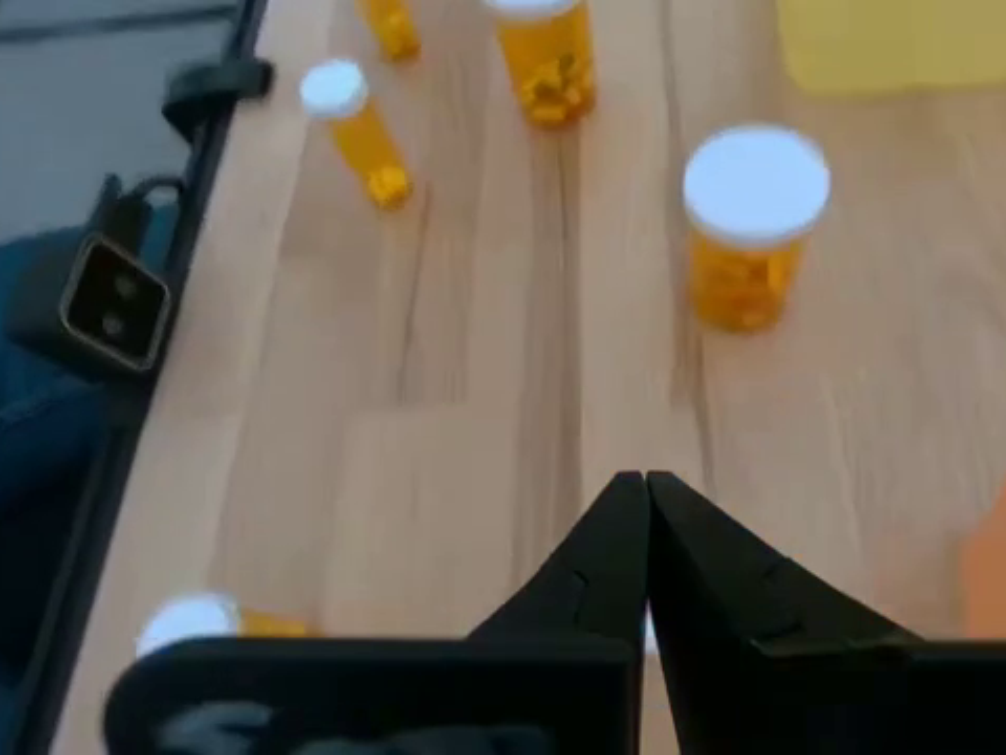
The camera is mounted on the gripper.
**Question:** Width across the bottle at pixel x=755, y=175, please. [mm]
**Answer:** 36mm

